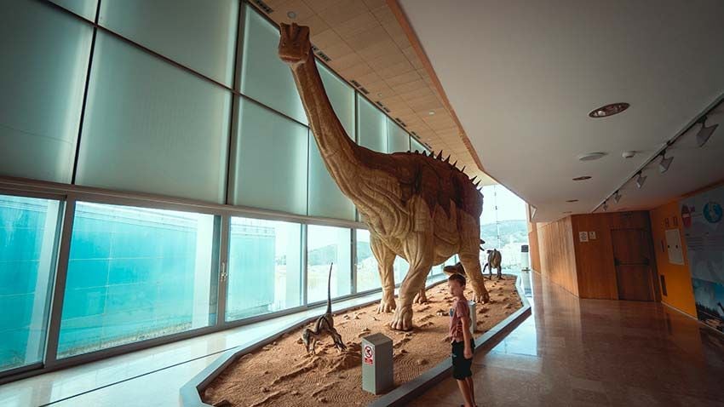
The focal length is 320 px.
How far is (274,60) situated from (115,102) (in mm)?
3340

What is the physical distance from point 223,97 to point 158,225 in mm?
2401

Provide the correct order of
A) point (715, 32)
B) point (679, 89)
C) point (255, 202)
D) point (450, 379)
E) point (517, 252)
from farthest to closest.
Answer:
point (517, 252) > point (255, 202) > point (450, 379) > point (679, 89) > point (715, 32)

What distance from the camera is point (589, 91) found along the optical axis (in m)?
2.15

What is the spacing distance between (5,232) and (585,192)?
796cm

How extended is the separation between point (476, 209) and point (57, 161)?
644 cm

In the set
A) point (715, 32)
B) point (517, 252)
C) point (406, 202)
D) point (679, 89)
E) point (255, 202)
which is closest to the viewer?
point (715, 32)

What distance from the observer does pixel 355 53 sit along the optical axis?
23.3ft

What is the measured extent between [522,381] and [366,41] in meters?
6.40

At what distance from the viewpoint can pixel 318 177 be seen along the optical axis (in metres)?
7.68

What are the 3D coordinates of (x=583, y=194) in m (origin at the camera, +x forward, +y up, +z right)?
(5.87, 0.16, 4.03)

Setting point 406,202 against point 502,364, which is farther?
point 406,202

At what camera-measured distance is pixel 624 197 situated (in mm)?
6090

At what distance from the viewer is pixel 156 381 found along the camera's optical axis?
2980 mm

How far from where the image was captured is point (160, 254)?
4.68 meters

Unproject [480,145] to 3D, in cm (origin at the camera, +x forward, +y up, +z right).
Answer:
(332, 60, 122)

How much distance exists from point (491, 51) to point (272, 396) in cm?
272

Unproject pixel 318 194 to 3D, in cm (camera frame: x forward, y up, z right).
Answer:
(767, 21, -102)

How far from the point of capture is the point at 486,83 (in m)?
2.12

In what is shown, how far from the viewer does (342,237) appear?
862 centimetres

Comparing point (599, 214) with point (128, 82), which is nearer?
point (128, 82)

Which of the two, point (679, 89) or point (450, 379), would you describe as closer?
point (679, 89)

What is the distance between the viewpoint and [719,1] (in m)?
1.30
